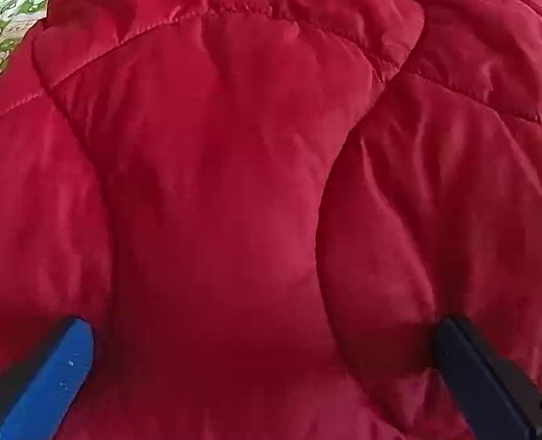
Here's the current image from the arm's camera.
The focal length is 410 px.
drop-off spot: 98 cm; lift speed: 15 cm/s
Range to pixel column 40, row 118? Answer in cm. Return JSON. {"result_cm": 13.5}
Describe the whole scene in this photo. A red quilted fabric item with stitched seams fills nearly the entire view. A gripper finger reaches in from each lower corner, one with a blue face and one dark. A bit of green and white patterned material shows at the upper left.
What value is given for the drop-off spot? The drop-off spot is given as 98 cm.
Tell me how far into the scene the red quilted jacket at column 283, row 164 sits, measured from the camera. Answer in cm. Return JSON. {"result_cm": 11.9}
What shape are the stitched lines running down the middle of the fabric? Curved, bowing inward
